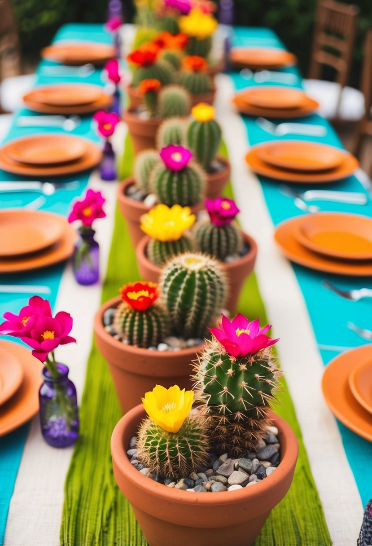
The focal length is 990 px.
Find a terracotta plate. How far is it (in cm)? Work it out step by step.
Location: (299, 175)
Edges: (247, 163), (352, 173)
Size in pixels = sqrt((352 - 247)^2 + (173 - 163)^2) = 105 px
Actual size ≈ 22.4 cm
Distance from the camera = focal length * actual size / size in pixels = 990 * 22.4 / 105 = 211.2 cm
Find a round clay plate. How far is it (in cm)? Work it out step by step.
Location: (301, 156)
Edges: (257, 152), (343, 159)
Size in pixels = sqrt((343 - 257)^2 + (159 - 152)^2) = 86 px
Actual size ≈ 19.1 cm
Distance from the camera = focal length * actual size / size in pixels = 990 * 19.1 / 86 = 219.9 cm
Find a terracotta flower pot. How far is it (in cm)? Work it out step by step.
Location: (229, 269)
Edges: (138, 262), (249, 273)
Size in pixels = sqrt((249 - 138)^2 + (273 - 262)^2) = 112 px
Actual size ≈ 18.1 cm
Distance from the camera = focal length * actual size / size in pixels = 990 * 18.1 / 112 = 160.0 cm
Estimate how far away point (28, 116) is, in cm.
243.6
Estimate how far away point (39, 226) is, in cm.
181.1
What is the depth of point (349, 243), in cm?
180.2
